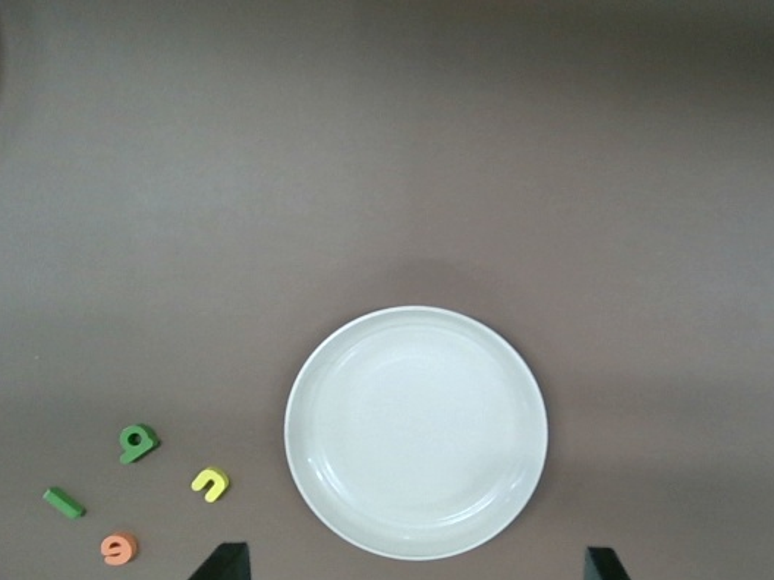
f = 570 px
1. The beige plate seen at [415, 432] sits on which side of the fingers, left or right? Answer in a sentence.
Aligning the TCP with the beige plate seen at [415, 432] requires a shift to the left.
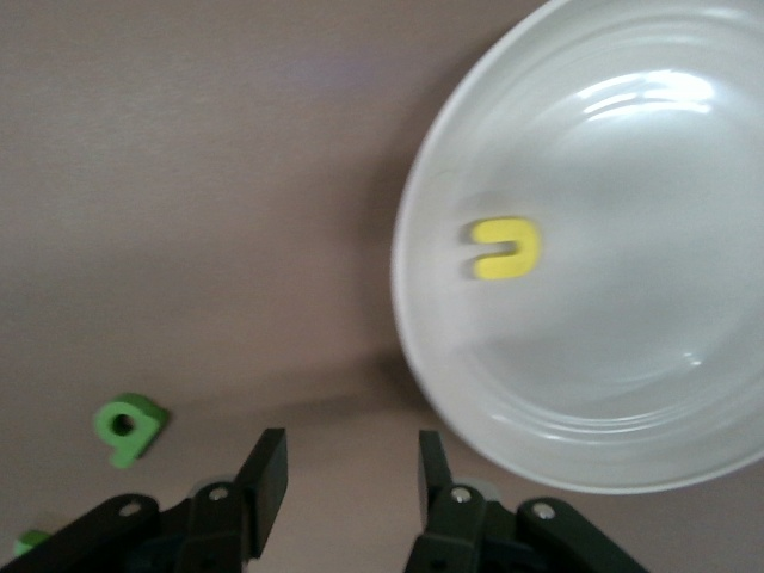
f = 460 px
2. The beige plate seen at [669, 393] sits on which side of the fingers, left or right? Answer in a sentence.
Aligning the TCP with the beige plate seen at [669, 393] requires a shift to the right.
